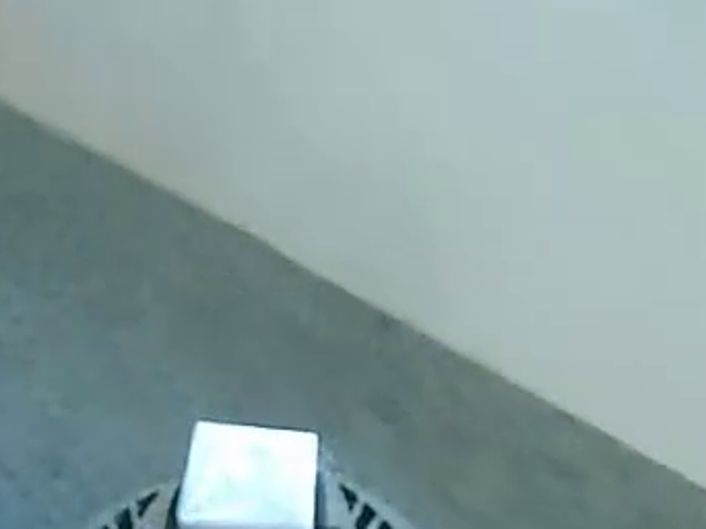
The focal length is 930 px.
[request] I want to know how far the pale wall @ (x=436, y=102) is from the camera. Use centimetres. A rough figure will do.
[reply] 45 centimetres or so.
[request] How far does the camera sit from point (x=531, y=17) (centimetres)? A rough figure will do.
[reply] 41 centimetres from the camera.
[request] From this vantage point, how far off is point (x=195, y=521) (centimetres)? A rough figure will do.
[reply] Roughly 12 centimetres.
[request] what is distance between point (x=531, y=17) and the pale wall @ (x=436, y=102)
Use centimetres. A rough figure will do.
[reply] I'd say 6 centimetres.
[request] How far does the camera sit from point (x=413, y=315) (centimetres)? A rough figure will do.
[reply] 51 centimetres from the camera.
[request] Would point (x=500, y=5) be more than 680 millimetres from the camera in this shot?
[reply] No.
